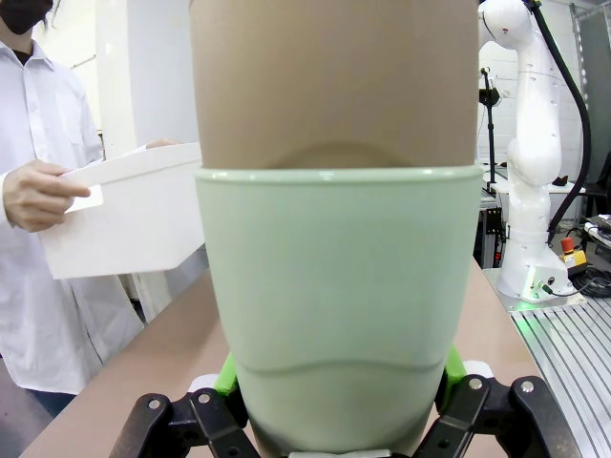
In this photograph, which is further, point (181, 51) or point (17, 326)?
point (181, 51)

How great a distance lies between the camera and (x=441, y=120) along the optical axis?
59 mm

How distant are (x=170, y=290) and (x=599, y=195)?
3202mm

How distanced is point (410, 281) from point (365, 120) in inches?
1.25

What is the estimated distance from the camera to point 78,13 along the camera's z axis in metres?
2.114

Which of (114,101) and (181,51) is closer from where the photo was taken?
(114,101)

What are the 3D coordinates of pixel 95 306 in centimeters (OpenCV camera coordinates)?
(-42.8, 14.7, 60.8)

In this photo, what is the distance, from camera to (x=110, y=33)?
1604 millimetres

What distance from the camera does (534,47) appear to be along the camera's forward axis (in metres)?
0.544

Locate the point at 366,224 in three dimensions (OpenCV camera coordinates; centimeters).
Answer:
(1.1, -0.2, 6.1)

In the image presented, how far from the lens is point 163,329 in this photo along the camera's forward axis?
534 mm

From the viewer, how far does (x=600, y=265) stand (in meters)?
0.797

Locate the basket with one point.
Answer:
(124, 216)

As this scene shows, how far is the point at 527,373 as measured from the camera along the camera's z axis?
344mm

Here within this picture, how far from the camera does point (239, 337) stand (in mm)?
81

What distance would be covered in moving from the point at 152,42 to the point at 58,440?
224.7 cm

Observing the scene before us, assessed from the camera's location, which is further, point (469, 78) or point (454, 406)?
point (454, 406)

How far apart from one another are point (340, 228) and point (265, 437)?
0.073 meters
